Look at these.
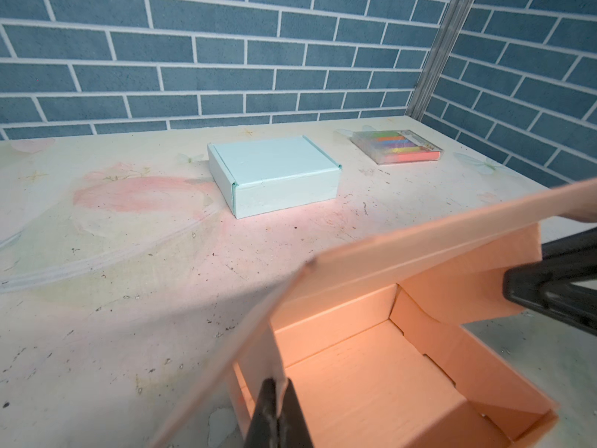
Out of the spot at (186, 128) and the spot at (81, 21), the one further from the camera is the spot at (186, 128).
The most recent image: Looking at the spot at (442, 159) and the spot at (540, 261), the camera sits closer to the spot at (540, 261).
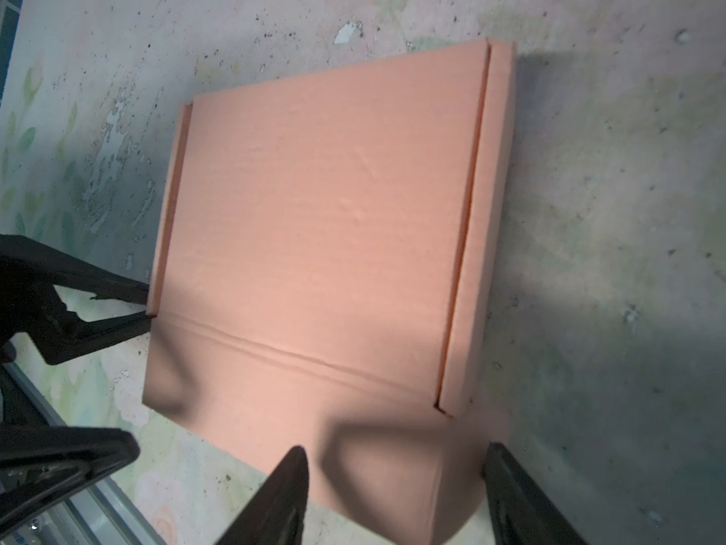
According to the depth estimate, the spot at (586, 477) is 10 centimetres from the camera.
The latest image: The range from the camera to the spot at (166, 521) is 21 centimetres.
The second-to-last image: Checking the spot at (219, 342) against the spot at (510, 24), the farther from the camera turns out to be the spot at (510, 24).
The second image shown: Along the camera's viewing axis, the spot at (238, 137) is 14 centimetres out.
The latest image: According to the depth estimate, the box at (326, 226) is 11 centimetres from the camera.
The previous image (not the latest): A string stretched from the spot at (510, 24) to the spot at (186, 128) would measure 69 centimetres.
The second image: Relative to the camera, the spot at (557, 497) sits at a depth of 10 centimetres.
